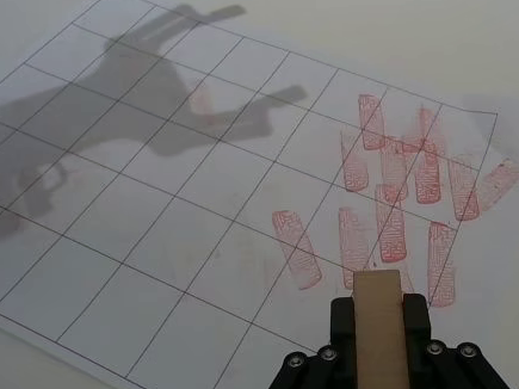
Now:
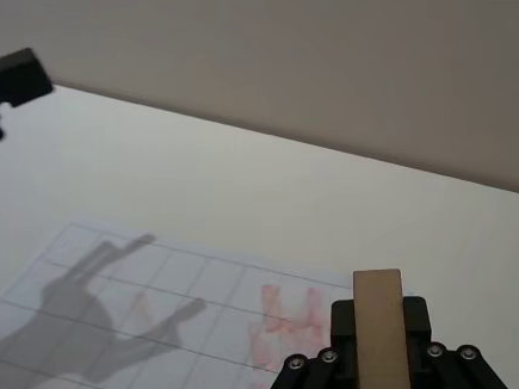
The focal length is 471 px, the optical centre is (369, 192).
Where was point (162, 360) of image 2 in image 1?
[225, 162]
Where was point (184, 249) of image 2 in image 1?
[258, 39]
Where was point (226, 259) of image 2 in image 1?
[312, 57]
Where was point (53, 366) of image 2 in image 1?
[85, 148]
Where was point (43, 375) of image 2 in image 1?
[73, 156]
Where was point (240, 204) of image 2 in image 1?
out of view
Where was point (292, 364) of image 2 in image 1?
on the gripper
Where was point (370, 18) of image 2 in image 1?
out of view
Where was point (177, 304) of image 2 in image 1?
[246, 100]
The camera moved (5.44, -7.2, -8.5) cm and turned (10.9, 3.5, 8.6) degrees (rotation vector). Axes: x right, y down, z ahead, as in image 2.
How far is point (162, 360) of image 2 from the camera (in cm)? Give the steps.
Same point in image 1: (225, 162)
Lens distortion: small
With the camera's turn undone = (225, 162) rotated by (-10.9, -3.5, -8.6) degrees = (195, 277)
Disparity in y = 277 − 360 = -83 px
Pixels from centre = 277 − 192 = 85 px
Depth = (focal length × move down − pixels from centre × move ahead) / disparity = (471 × (-7.2) − 85 × (-8.5)) / (-83) = (-3391.2 − (-722.5)) / (-83) = -2668.7 / (-83) = 32.2 cm
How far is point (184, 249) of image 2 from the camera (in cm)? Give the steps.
Same point in image 1: (258, 39)
Lens distortion: small
With the camera's turn undone = (258, 39) rotated by (-10.9, -3.5, -8.6) degrees = (217, 151)
Disparity in y = 151 − 249 = -98 px
Pixels from centre = 151 − 192 = -41 px
Depth = (focal length × move down − pixels from centre × move ahead) / disparity = (471 × (-7.2) − (-41) × (-8.5)) / (-98) = (-3391.2 − 348.5) / (-98) = -3739.7 / (-98) = 38.2 cm
